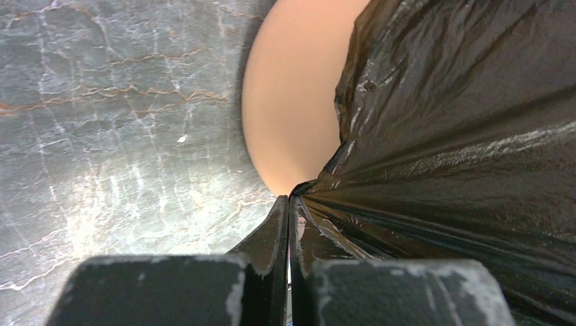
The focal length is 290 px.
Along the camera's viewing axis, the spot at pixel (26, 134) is thirteen centimetres out.
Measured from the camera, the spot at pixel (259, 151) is twenty-one centimetres away.
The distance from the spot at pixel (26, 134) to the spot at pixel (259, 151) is thirteen centimetres.
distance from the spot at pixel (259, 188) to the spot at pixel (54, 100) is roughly sixteen centimetres
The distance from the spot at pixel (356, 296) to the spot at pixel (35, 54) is sixteen centimetres.
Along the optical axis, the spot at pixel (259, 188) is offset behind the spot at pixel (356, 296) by twenty-three centimetres.
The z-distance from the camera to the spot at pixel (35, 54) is twelve centimetres.
